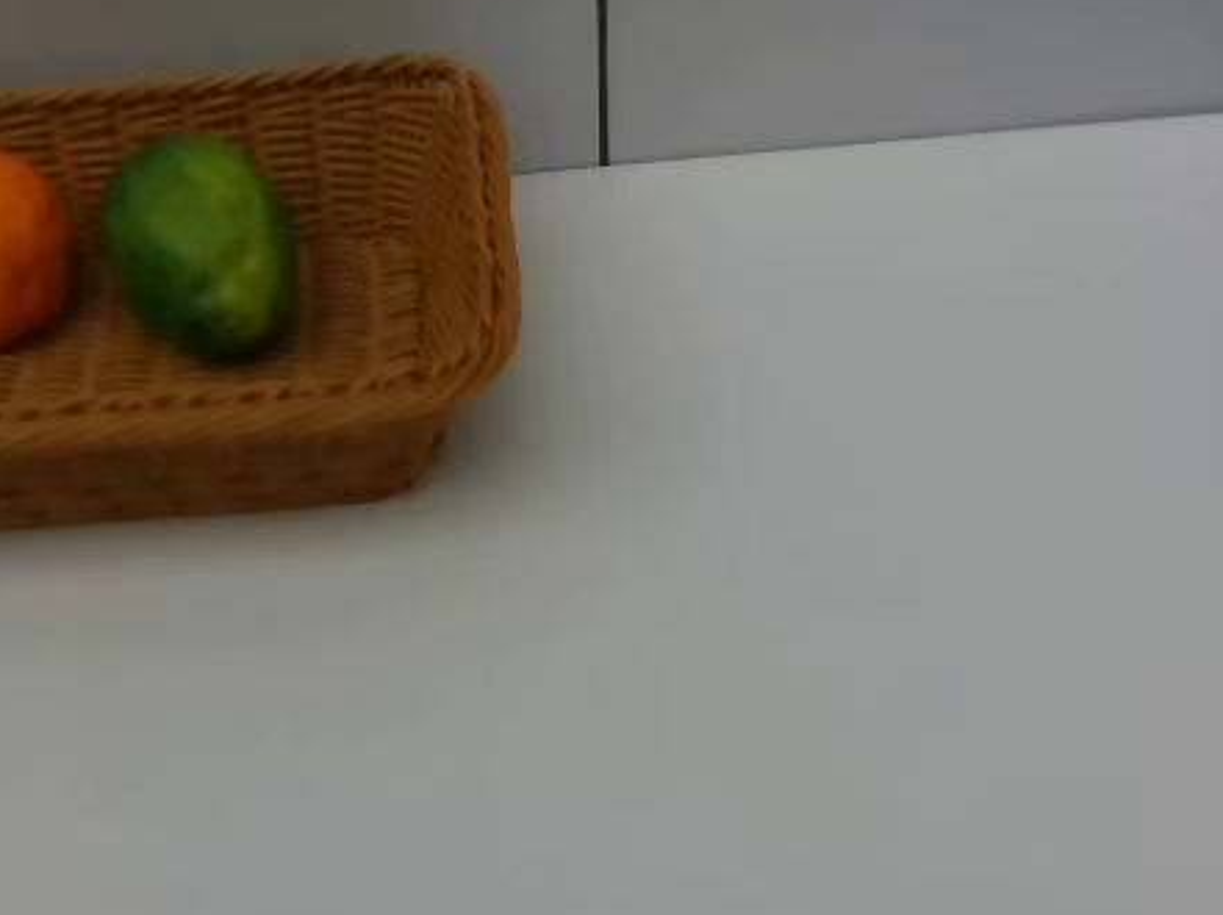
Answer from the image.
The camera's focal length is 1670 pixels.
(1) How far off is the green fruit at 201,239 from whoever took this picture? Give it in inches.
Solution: 21.9 in
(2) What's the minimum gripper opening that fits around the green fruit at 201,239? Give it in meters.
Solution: 0.062 m
